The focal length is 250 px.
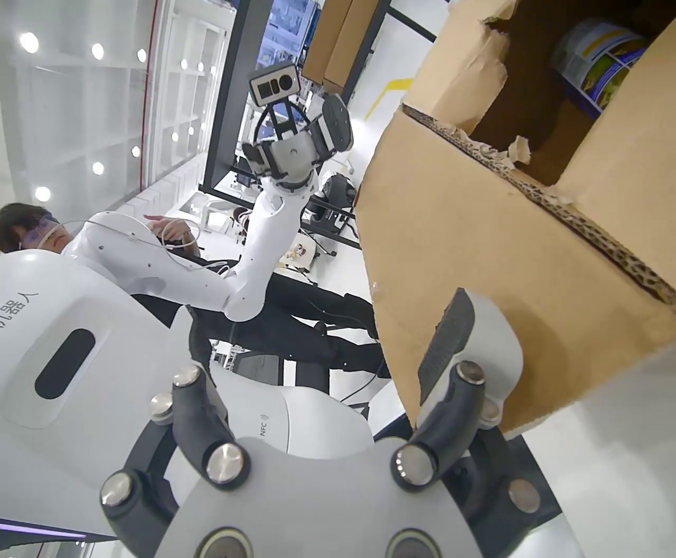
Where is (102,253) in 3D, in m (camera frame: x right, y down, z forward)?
(-0.359, -0.039, 0.375)

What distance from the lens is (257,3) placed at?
632 millimetres

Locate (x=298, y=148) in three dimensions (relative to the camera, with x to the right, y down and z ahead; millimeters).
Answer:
(-50, -172, 334)

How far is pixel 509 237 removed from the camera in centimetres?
11.4

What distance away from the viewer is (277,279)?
0.955 m

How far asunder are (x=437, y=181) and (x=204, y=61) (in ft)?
22.319

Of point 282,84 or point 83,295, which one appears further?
point 282,84

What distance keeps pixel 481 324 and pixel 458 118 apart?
7.38 inches

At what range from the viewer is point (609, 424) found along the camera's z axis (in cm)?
17.6

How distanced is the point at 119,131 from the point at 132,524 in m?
6.228

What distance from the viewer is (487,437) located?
0.254 feet

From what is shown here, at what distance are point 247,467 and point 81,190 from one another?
5.711 m

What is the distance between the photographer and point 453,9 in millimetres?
213

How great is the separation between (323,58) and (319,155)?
57.0cm

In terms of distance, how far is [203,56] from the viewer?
183.97 inches

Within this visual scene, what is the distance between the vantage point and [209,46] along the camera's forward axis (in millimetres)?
4600

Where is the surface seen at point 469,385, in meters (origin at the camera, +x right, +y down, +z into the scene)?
(0.037, 0.030, 0.071)

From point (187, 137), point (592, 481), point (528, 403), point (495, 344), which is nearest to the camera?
point (495, 344)

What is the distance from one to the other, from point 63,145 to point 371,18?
16.169ft

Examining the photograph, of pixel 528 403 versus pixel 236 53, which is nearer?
pixel 528 403

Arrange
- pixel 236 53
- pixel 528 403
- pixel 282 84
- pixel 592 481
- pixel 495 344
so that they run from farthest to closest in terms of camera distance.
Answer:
pixel 236 53, pixel 282 84, pixel 592 481, pixel 528 403, pixel 495 344

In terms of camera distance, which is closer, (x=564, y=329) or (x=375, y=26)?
(x=564, y=329)

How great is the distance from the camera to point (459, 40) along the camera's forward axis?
0.193 meters
